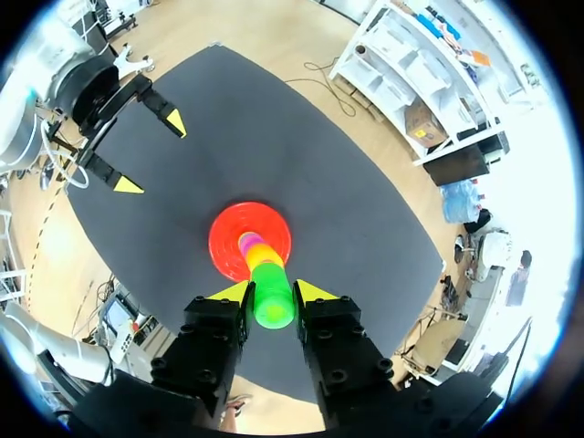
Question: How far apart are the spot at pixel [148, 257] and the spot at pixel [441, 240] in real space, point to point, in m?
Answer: Around 2.202m.

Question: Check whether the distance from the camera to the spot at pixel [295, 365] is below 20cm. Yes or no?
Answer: no

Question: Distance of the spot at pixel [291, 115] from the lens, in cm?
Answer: Around 44.6cm.

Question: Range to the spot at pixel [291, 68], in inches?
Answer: Its depth is about 50.6in.

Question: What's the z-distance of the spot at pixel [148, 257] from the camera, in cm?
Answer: Somewhere near 34.9cm.

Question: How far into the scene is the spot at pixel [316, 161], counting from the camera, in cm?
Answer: Approximately 44.8cm.

